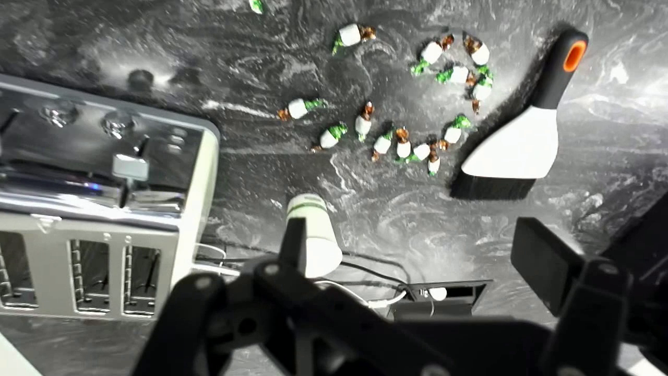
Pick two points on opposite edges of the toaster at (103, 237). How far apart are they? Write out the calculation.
Actual span: about 26.7 cm
Endpoints: (99, 319), (110, 99)
Apparent span = sqrt((110 - 99)^2 + (319 - 99)^2) = 220 px
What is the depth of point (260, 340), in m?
0.116
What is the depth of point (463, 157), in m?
0.606
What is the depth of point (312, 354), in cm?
9.9
